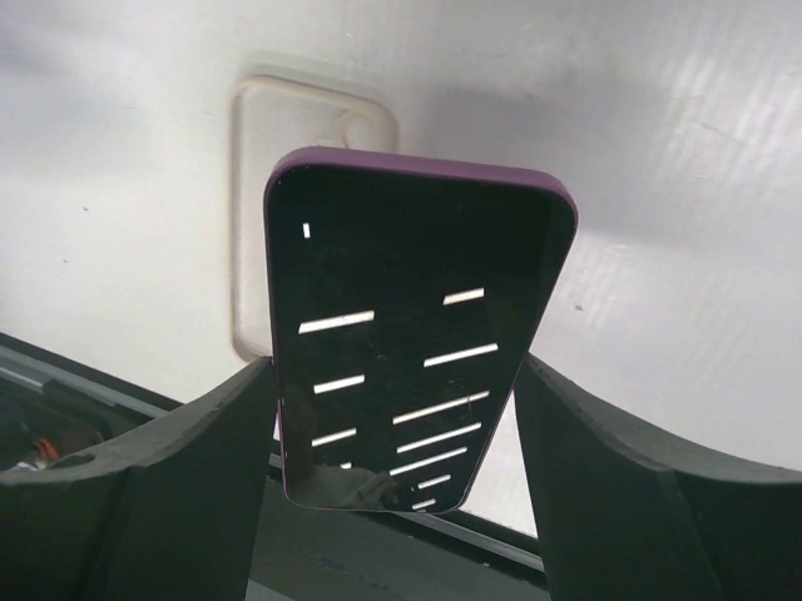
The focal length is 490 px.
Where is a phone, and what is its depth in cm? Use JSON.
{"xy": [414, 326], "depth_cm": 13.2}
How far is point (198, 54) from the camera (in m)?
0.213
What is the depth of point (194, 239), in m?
0.261
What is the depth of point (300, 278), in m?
0.122
